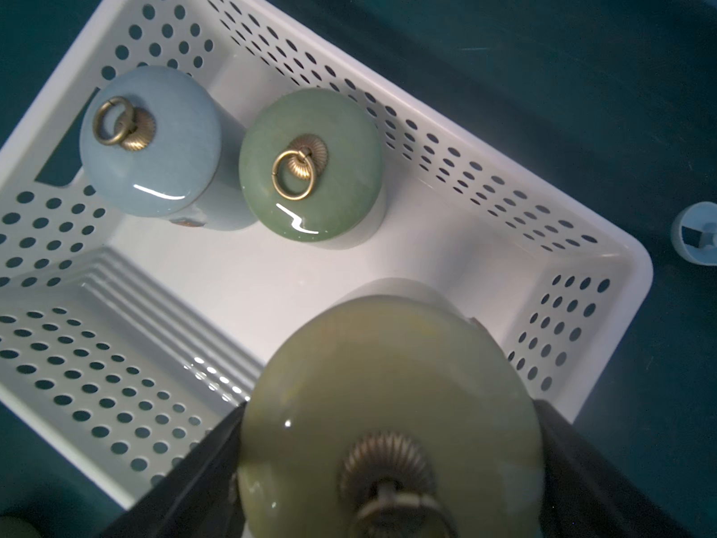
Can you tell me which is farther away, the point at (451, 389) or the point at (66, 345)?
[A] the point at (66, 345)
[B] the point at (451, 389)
[A]
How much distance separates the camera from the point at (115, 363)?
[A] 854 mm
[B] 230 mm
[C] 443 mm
[B]
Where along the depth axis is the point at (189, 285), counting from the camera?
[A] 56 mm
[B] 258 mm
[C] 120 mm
[B]
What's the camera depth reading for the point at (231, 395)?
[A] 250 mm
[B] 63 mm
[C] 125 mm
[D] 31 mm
[A]
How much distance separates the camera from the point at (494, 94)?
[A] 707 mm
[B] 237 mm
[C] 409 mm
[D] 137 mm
[B]
